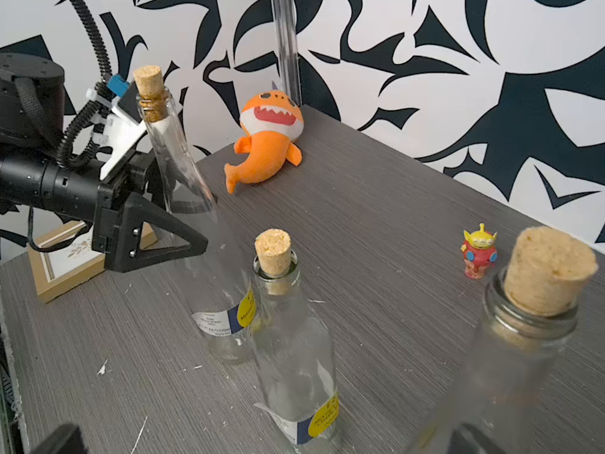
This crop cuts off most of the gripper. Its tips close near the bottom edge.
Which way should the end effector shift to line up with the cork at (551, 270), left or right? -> I'd say right.
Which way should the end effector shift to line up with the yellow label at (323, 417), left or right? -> I'd say right.
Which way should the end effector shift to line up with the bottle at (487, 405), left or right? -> I'd say right.
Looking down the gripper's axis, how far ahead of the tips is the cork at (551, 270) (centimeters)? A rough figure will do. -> About 4 centimeters.
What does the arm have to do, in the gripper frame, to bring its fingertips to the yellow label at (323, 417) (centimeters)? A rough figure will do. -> Go 4 centimeters to the right, 21 centimeters down and 17 centimeters forward.
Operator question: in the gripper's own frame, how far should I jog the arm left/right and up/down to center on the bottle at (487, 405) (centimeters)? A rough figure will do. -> The alignment correction needed for the bottle at (487, 405) in the end effector's frame is 9 centimeters to the right and 5 centimeters down.
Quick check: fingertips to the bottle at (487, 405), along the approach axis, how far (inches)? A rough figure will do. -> The bottle at (487, 405): 2 inches.
